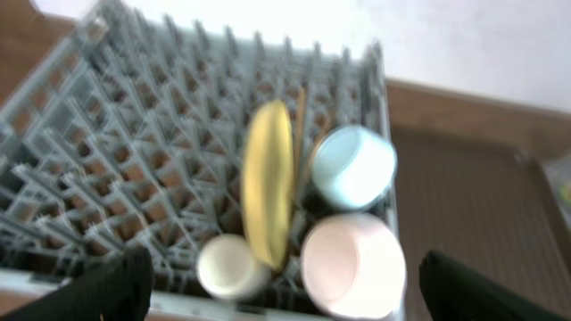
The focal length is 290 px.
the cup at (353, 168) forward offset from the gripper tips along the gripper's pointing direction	23.9 centimeters.
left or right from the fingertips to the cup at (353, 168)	Right.
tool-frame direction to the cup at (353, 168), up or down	Down.
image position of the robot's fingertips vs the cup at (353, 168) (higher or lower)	Lower.
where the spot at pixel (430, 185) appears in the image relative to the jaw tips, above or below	Above.
